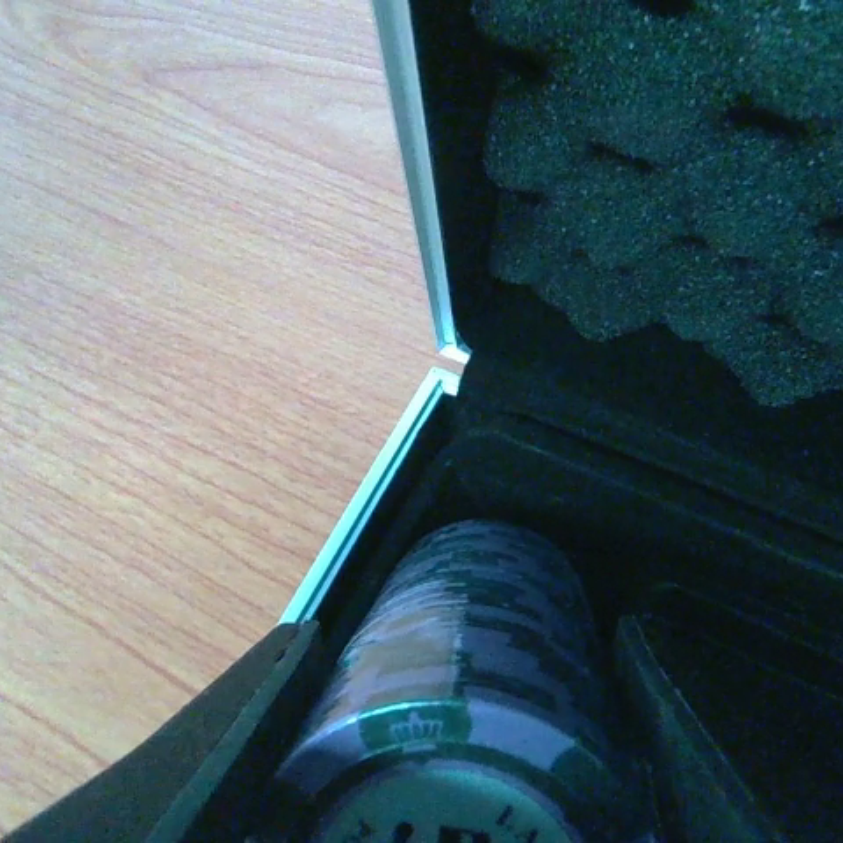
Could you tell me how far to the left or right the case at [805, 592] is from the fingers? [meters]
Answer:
Right: 0.059 m.
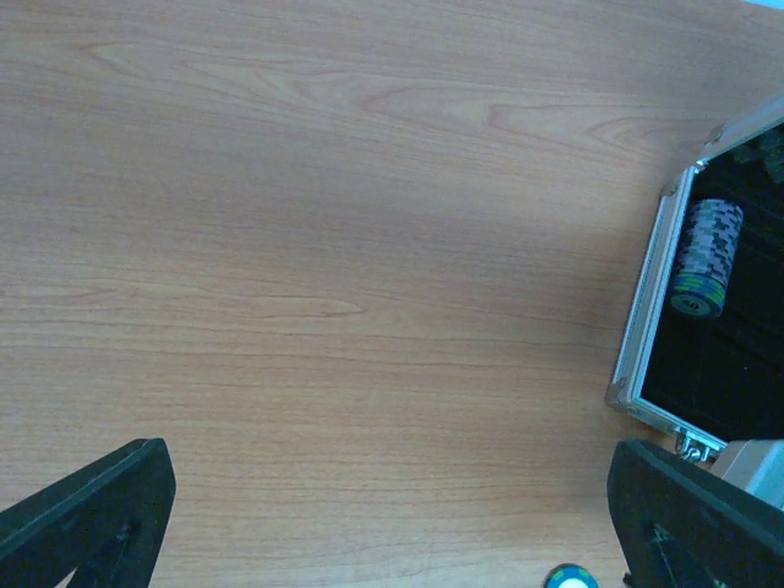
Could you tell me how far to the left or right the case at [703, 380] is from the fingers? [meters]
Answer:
Right: 0.232 m.
